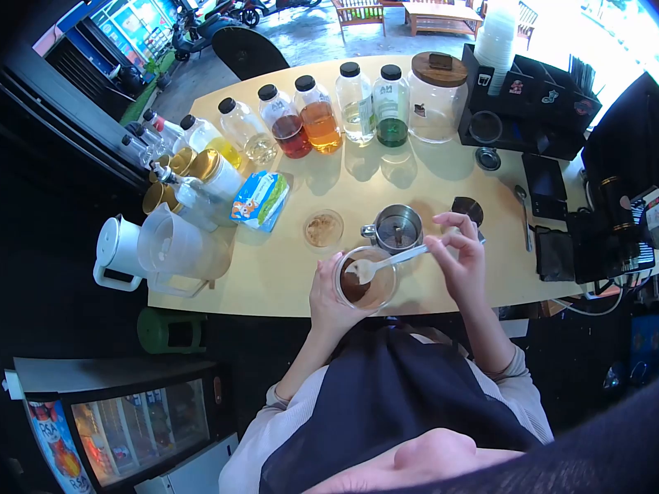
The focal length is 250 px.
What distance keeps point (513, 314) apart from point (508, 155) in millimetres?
861

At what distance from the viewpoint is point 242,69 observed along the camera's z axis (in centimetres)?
97.9

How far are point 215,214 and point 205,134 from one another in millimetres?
218

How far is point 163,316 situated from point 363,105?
158.3 centimetres

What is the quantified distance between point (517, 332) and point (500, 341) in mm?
950

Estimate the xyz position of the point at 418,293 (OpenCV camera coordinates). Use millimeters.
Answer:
(188, 98, 509)

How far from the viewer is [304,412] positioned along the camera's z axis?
0.239 meters

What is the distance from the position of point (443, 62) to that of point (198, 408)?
1.958 m

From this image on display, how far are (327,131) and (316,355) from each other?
1.643ft

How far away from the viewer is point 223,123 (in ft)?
1.710

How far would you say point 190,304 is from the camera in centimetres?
62.9

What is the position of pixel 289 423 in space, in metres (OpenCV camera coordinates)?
(-0.049, 0.201, 0.236)

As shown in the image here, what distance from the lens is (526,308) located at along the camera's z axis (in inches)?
38.56

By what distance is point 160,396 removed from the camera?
974mm

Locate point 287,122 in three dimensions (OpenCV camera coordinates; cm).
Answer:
(-10.5, -30.1, 55.2)

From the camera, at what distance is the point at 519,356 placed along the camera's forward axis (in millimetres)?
306

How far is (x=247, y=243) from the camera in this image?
624 millimetres

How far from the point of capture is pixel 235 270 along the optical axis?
61.5 cm
